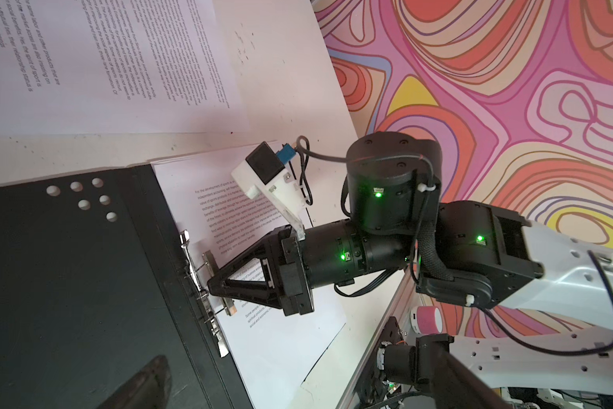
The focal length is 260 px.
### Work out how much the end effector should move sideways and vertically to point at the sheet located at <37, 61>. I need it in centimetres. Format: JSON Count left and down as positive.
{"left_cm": 22.0, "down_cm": -10.1}

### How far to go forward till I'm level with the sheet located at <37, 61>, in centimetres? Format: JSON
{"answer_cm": 19.7}

